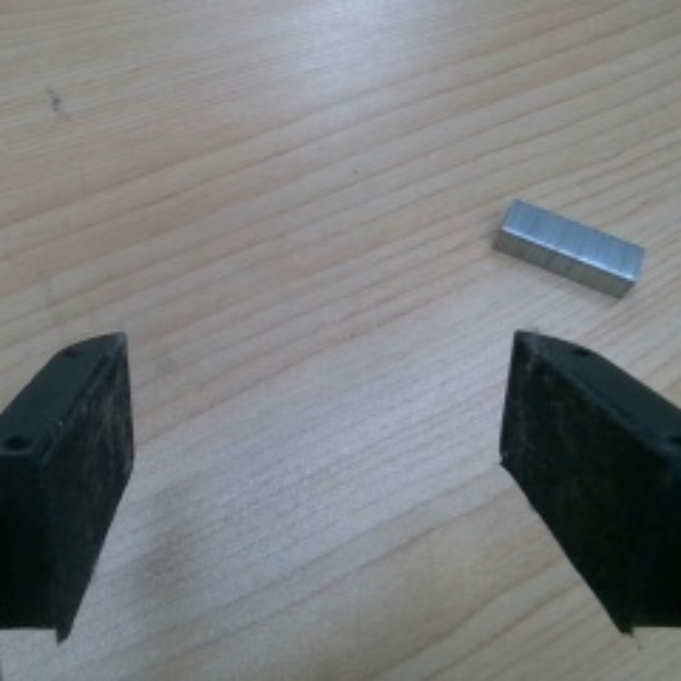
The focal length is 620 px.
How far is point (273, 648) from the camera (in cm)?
12.2
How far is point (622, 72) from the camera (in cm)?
20.5
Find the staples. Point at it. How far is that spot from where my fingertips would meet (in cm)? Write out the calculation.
Where the fingertips would meet: pixel (308, 381), depth: about 11.4 cm
Staples: pixel (571, 248), depth: about 16.0 cm
Forward = object depth - fingertip depth = 16.0 - 11.4 = 4.6 cm
Right of the fingertips: about 7.3 cm
Down from the fingertips: about -3.2 cm
Distance = sqrt(forward^2 + right^2 + down^2) = sqrt(4.6^2 + 7.3^2 + (-3.2)^2) = 9.2 cm
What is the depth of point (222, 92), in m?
0.198
